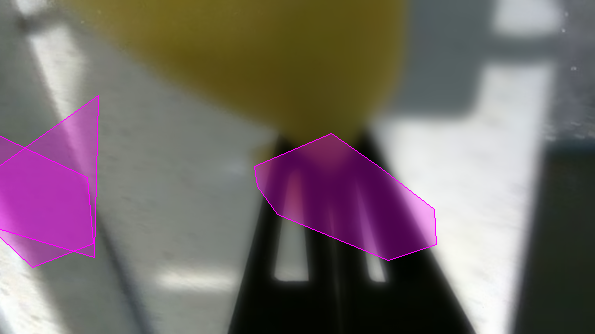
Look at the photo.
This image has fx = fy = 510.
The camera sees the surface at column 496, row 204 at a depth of 6.3 inches.
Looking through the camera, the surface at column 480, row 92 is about 5.5 inches away.
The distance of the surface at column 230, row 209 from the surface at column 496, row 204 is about 3.3 inches.
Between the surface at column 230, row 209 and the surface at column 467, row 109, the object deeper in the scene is the surface at column 230, row 209.
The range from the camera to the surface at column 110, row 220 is 6.8 inches.
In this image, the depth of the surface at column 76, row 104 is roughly 5.9 inches.
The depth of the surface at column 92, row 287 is 6.9 inches.
